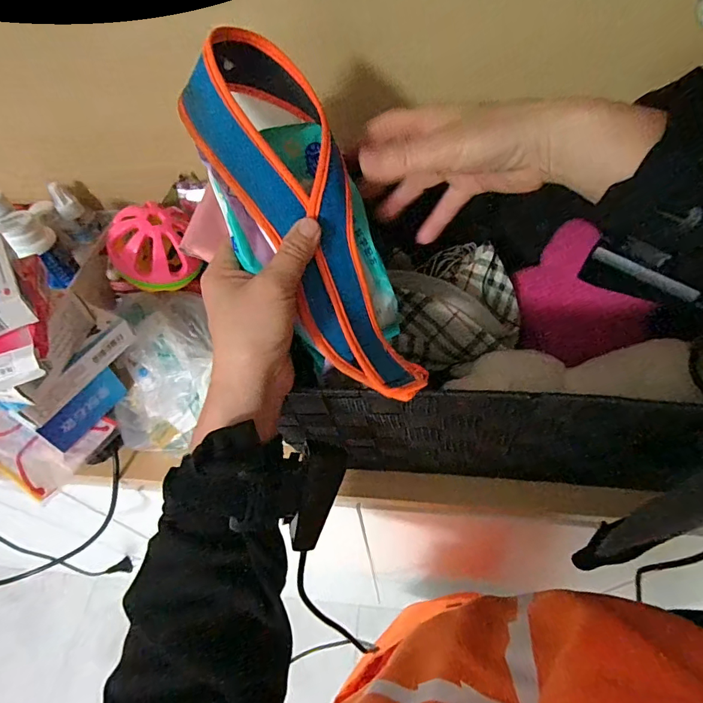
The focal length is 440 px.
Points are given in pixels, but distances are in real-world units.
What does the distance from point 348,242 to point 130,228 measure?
262 millimetres

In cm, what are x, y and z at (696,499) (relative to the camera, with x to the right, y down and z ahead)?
(25.0, 10.7, 31.7)

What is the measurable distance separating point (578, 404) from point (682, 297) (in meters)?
0.092

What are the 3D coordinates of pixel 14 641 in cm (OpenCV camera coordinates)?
(-97.0, 83.2, 125.8)

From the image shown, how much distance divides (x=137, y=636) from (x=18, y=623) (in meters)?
1.462

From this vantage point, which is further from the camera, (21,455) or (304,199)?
(21,455)

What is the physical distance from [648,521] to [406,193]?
0.331 m

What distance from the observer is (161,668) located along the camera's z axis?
22.9cm

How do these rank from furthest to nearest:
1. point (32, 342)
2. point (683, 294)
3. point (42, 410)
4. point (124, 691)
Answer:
point (42, 410) > point (32, 342) > point (683, 294) > point (124, 691)

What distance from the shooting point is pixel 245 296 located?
0.273m

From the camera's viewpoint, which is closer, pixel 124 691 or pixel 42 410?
pixel 124 691

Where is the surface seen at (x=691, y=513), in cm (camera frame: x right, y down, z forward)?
(25.0, 11.9, 32.2)

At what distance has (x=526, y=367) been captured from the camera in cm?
44.1

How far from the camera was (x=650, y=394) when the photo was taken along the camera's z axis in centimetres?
37.0

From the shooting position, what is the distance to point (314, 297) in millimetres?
314

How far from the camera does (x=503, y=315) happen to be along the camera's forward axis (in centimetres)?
48.8

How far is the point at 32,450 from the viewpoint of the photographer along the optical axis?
0.448m

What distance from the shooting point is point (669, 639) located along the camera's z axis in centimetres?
22.6

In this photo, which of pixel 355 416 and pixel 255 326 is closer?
pixel 255 326

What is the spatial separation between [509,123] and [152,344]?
0.397 m

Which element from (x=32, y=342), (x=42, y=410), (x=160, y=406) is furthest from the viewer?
(x=160, y=406)

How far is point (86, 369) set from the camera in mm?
423

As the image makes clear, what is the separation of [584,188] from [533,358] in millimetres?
213
